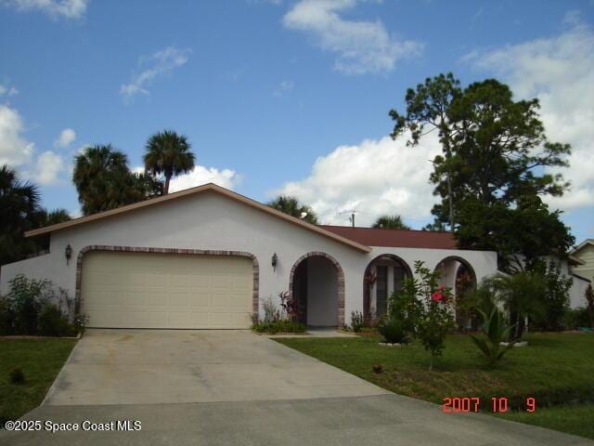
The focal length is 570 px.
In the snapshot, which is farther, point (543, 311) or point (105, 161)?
point (105, 161)

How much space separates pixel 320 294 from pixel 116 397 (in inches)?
545

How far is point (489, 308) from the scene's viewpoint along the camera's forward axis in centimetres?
1526

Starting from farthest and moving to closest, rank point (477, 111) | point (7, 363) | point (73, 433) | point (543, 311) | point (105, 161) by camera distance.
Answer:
point (477, 111) → point (105, 161) → point (543, 311) → point (7, 363) → point (73, 433)

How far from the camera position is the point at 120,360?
11.5 m

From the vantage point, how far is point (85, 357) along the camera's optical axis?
1166 centimetres

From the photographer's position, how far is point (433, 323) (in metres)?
10.8

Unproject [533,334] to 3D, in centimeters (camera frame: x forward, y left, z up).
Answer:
(1966, -817, -384)

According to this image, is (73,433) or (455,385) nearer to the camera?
(73,433)

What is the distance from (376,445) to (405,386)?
385 cm

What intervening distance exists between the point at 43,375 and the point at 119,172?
20.8 metres

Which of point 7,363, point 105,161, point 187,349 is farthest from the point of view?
point 105,161

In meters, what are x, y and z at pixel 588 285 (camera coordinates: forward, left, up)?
(23.69, -12.17, -2.61)

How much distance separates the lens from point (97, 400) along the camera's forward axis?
27.3 feet

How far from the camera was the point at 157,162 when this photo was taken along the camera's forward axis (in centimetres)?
3158

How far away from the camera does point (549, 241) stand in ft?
66.8

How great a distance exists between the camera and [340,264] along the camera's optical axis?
18.8m

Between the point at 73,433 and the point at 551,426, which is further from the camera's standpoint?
the point at 551,426

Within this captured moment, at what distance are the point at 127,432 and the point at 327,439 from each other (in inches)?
93.3

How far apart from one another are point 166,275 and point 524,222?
495 inches

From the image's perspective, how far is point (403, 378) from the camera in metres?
10.7

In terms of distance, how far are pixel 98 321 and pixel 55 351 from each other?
4.64 metres

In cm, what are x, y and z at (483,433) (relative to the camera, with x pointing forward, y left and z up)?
(725, -237, -268)
